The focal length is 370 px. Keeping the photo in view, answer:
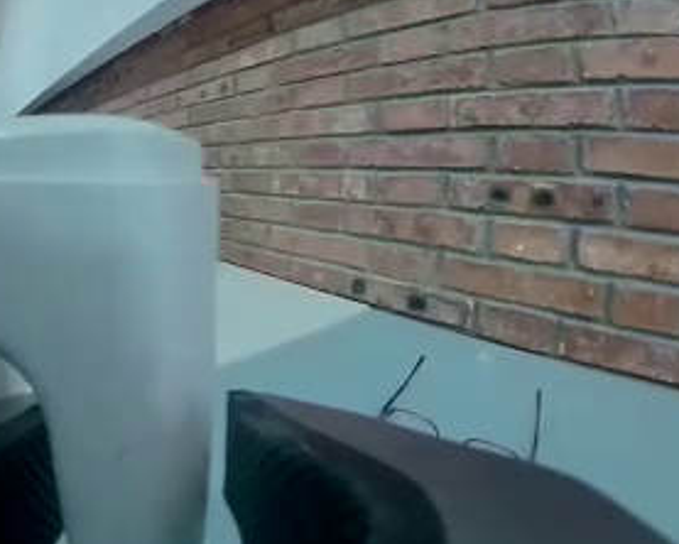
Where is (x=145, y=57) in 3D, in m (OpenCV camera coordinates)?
(-0.565, -0.695, 0.946)

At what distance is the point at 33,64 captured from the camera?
130.6cm

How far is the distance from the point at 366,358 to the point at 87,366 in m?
0.42

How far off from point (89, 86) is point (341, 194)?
1.37 metres

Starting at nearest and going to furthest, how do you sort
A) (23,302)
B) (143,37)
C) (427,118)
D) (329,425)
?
(23,302), (329,425), (427,118), (143,37)

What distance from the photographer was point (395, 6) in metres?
0.55

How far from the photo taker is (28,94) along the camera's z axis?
56.30 inches

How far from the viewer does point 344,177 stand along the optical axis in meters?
0.67

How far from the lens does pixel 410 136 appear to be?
23.29 inches

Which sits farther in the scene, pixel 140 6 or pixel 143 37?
pixel 143 37

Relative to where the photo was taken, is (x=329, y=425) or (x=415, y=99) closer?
(x=329, y=425)

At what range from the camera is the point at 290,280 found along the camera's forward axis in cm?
76.4

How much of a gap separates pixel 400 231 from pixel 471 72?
0.26 m

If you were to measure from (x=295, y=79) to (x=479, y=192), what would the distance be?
0.40 metres

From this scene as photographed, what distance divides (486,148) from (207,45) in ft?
2.29

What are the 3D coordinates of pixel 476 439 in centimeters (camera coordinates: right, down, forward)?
(12.2, 13.9, 33.1)

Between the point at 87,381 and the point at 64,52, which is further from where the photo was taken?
the point at 64,52

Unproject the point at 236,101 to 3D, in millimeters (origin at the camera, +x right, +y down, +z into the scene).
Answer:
(-211, -390, 777)

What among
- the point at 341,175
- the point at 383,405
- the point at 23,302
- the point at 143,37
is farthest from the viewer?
the point at 143,37

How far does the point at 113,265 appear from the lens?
0.05 meters

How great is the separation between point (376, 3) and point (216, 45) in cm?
43.1

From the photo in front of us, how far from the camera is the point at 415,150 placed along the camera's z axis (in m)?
0.59

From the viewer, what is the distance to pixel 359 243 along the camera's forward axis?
670mm
